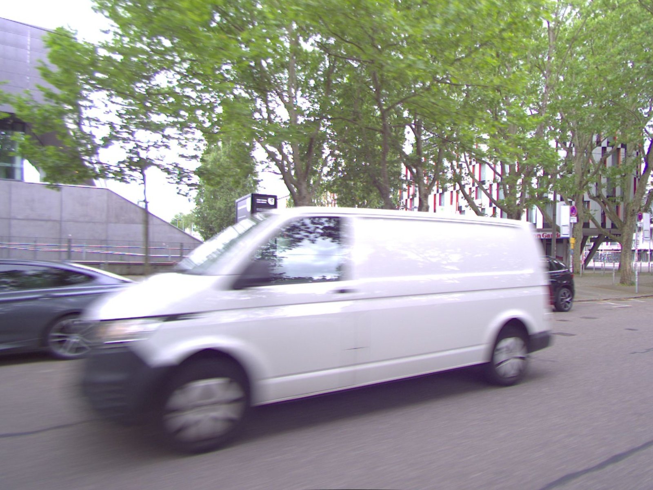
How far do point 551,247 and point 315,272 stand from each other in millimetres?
3541

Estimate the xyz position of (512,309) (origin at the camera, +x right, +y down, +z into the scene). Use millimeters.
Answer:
(2195, 729, 4575)

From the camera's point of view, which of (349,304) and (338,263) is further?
(338,263)

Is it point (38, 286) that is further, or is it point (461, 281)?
point (38, 286)

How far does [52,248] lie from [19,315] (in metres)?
29.4

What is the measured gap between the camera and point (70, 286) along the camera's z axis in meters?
6.36

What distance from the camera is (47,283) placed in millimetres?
6278

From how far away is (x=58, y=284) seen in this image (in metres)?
6.32

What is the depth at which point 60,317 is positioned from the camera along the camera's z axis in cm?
616

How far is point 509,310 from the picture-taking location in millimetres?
4551

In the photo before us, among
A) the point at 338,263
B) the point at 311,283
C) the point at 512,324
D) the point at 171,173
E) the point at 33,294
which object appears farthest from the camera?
the point at 171,173

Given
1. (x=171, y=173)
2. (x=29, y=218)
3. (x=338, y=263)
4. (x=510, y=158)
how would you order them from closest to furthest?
(x=338, y=263)
(x=510, y=158)
(x=171, y=173)
(x=29, y=218)

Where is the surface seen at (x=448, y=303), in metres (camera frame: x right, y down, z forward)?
(1.29, 0.59, 4.13)

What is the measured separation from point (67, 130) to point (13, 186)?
58.0ft

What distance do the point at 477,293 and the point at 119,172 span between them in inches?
742

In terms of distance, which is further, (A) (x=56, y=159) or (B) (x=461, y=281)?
(A) (x=56, y=159)

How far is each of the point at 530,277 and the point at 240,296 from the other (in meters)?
3.54

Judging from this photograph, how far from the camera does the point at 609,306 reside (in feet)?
37.7

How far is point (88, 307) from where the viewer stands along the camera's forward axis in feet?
21.0

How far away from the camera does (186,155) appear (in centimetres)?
1624

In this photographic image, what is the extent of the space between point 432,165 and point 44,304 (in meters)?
19.2

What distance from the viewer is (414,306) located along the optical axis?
3903mm

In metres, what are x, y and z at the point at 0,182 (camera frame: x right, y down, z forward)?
(-22.47, -4.16, 29.69)
